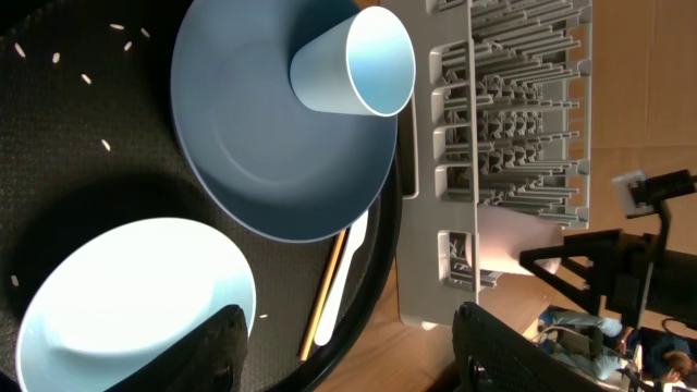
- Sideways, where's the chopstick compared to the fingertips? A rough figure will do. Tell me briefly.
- From here, 2cm to the left.
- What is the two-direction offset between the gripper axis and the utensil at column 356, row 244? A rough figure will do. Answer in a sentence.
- Move 1cm to the right and 13cm down.
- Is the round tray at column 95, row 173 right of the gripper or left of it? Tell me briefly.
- Left for the round tray at column 95, row 173.
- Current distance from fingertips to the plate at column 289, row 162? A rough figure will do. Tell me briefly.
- Something like 23cm.
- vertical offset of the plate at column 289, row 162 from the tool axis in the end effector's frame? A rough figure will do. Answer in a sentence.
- It's 4cm down in the gripper's frame.
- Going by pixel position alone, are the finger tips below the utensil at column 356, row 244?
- Yes.
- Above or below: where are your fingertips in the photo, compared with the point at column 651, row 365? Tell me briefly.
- The fingertips appear above the point at column 651, row 365 in the photo.
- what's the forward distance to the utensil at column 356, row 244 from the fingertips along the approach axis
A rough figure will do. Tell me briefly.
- 23cm forward.
